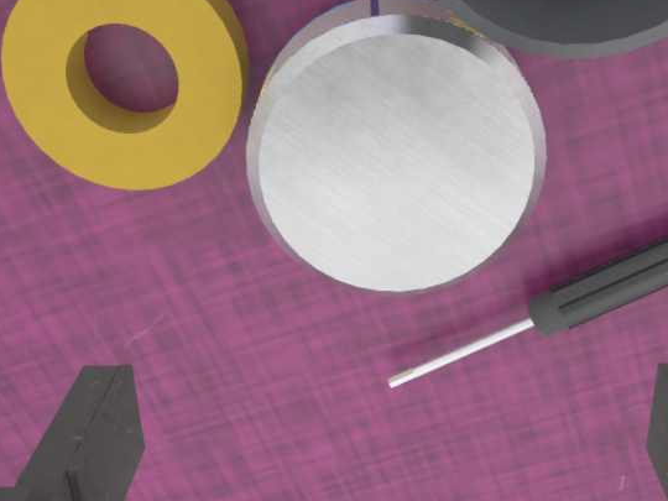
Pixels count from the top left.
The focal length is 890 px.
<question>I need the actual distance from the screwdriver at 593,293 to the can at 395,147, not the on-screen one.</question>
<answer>About 9.1 centimeters</answer>
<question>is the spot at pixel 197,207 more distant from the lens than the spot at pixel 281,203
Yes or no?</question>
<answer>Yes</answer>
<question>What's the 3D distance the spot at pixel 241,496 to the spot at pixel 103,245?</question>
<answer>About 11.8 centimeters</answer>
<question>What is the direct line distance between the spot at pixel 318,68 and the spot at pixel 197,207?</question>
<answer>About 7.9 centimeters</answer>
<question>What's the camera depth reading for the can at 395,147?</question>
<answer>About 24.4 centimeters</answer>
